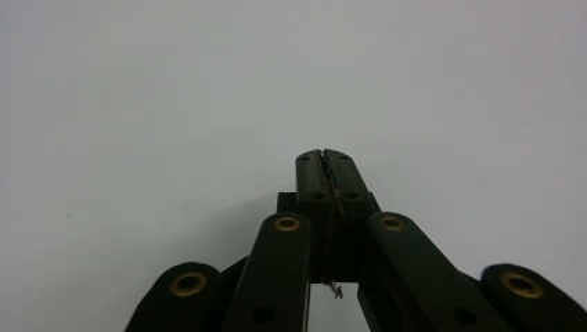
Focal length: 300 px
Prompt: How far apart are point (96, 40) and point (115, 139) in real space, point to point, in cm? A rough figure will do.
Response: 10 cm

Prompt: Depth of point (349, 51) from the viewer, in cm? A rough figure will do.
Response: 22 cm

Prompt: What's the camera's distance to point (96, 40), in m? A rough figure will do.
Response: 0.23 m

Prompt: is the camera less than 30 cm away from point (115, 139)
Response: yes

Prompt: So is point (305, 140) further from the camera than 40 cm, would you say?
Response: no

